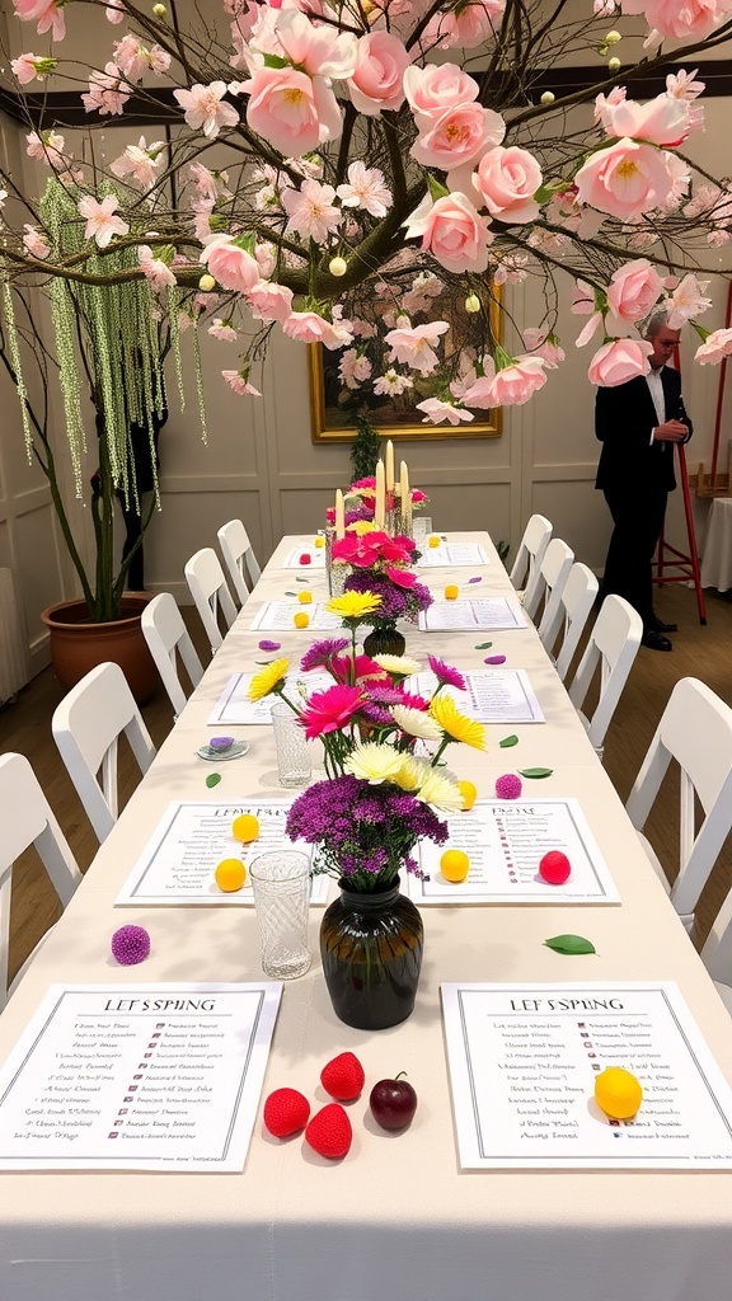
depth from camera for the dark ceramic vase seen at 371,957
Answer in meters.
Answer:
1.798 meters.
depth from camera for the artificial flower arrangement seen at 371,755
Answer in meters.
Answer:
1.689 meters.
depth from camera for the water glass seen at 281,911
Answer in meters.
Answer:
1.905 meters.
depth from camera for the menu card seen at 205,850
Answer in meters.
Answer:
2.290 meters.
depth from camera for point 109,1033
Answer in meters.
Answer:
1.835 meters.
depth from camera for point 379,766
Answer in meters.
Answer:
1.674 meters.
